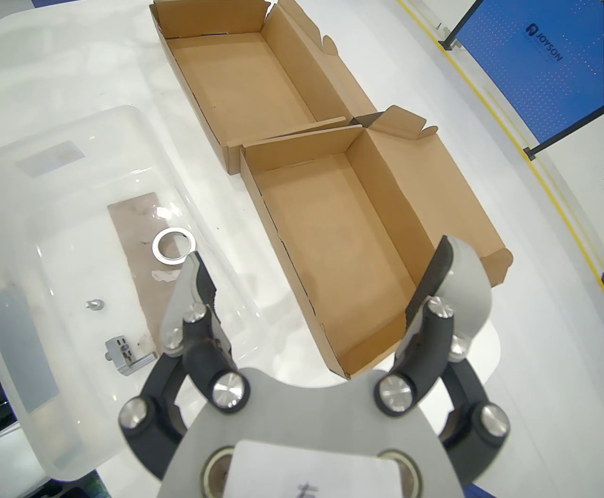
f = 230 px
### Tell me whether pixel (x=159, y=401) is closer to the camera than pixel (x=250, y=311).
yes

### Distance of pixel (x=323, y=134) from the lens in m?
Approximately 0.35 m.

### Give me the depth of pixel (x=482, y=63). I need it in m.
It's roughly 2.35 m from the lens.

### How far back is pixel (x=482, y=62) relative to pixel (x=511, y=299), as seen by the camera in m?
It's 0.82 m farther away.

